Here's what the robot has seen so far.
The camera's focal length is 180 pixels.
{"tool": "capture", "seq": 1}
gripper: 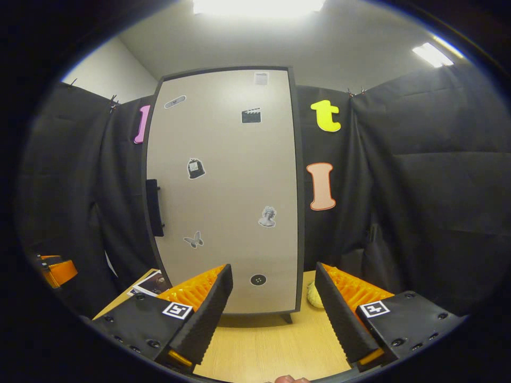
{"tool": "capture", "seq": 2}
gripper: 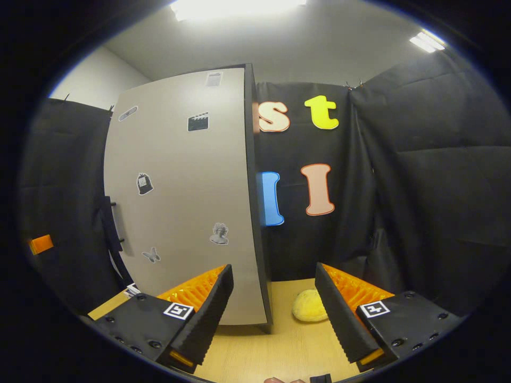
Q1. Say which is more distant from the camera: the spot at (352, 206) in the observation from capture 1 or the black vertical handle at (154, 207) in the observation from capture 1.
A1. The spot at (352, 206) in the observation from capture 1 is the farther one.

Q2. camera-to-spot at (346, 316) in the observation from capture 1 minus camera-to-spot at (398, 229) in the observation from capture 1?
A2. Roughly -24.2 in.

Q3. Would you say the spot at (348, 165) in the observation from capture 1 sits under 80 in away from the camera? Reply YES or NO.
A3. YES

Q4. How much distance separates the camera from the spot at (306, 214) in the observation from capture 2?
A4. The camera is 34.0 in from the spot at (306, 214) in the observation from capture 2.

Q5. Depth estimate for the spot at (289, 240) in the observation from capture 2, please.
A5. Roughly 33.6 in.

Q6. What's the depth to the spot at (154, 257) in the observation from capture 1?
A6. Looks like 36.1 in.

